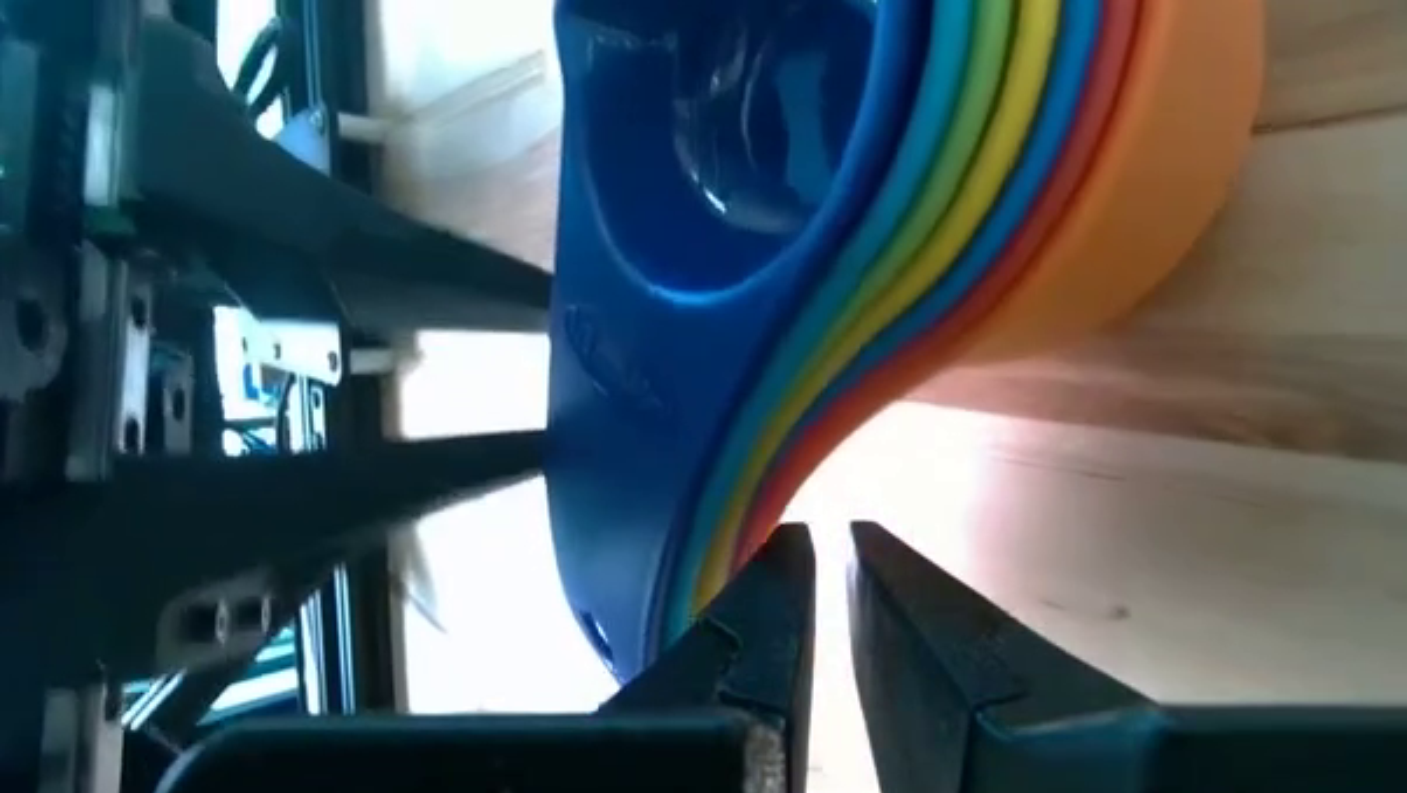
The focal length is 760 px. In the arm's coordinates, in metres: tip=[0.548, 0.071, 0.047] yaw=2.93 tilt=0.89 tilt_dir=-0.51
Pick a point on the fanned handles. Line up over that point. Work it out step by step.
Fanned handles: pixel (711, 550)
Where the gripper would land: (1011, 504)
Offset right in the picture ≈ -0.003 m
Offset up in the picture ≈ 0.003 m
Picture right, in the arm's axes = (cos(yaw), sin(yaw)) = (cos(2.93), sin(2.93)) = (-0.978, 0.210)
Picture up, in the arm's axes = (-sin(yaw), cos(yaw)) = (-0.210, -0.978)
Move = offset right × picture right + offset up × picture up = -0.003 × (-0.978, 0.210) + 0.003 × (-0.210, -0.978) = (0.002, -0.004) m
Goal = tip + move = (0.548, 0.071) + (0.002, -0.004) = (0.550, 0.067) m
Distance to move = √(0.002² + (-0.004)²) = 0.004 m
Lined up before the move (within 0.02 m)? 0.004 < 0.02, so yes
